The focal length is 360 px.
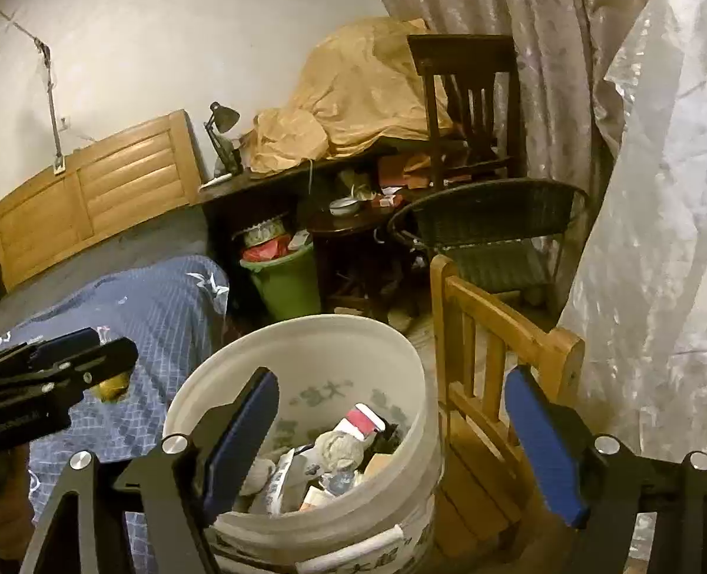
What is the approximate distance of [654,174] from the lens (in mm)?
213

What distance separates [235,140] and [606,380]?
199.4 cm

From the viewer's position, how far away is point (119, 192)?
1.658 metres

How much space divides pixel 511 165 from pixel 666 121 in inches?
42.90

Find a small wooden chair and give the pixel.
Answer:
(504, 345)

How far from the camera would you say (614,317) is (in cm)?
29.6

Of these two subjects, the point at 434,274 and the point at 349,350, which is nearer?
the point at 349,350

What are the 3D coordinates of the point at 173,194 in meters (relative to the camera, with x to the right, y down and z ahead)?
(-1.005, -0.496, 1.776)

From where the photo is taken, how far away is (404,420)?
397mm

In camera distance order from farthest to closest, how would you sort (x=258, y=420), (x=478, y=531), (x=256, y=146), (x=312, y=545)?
(x=256, y=146)
(x=478, y=531)
(x=312, y=545)
(x=258, y=420)

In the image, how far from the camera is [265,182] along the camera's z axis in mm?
1294

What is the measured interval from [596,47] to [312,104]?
4.094 ft

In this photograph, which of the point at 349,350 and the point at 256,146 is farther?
the point at 256,146

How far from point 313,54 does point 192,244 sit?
1274 mm

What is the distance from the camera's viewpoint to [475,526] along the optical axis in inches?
14.04

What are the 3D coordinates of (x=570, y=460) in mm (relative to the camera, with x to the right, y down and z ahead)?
(48, 41, 65)

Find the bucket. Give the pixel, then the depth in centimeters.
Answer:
(298, 345), 41.8 centimeters

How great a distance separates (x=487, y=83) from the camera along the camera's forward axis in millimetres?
959

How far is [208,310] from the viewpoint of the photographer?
69.3 cm
